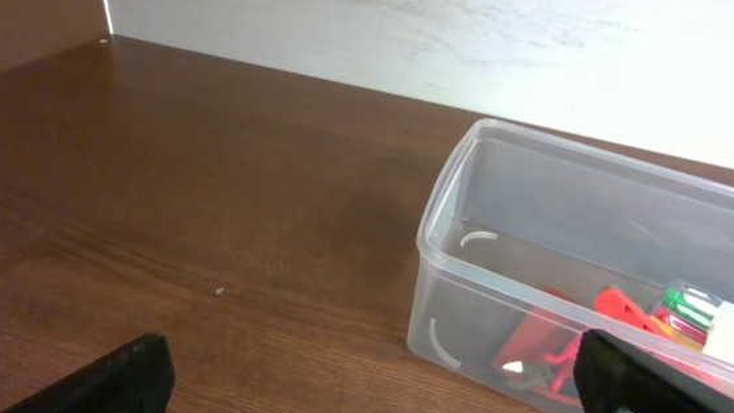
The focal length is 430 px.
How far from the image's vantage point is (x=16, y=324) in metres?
0.277

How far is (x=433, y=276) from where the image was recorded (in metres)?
0.237

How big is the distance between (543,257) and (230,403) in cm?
27.8

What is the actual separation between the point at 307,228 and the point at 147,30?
1.694ft

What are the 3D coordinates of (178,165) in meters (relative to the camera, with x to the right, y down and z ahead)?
(-0.189, -0.042, 0.432)

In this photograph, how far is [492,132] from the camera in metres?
0.348

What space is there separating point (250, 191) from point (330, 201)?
0.254 ft

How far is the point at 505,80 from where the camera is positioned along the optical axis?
0.581 meters

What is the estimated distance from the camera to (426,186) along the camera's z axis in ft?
1.473

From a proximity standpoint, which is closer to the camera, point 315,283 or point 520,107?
point 315,283

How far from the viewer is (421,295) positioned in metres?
0.251

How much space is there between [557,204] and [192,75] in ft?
1.676

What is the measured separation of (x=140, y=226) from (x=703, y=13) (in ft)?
2.092

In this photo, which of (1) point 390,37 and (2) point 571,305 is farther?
(1) point 390,37

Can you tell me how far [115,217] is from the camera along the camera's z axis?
36.2 cm

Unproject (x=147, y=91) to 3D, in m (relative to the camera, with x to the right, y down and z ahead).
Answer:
(-0.282, -0.149, 0.554)

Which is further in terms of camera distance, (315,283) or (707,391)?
(315,283)

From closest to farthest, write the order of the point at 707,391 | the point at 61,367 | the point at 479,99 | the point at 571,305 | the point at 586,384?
the point at 707,391 → the point at 586,384 → the point at 571,305 → the point at 61,367 → the point at 479,99

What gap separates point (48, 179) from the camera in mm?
394

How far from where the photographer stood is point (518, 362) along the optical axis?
9.95 inches

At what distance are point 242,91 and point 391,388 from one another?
17.85 inches

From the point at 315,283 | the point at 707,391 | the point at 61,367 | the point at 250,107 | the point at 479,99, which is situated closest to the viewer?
the point at 707,391

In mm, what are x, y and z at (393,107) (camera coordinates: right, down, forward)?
(38, -139, 596)
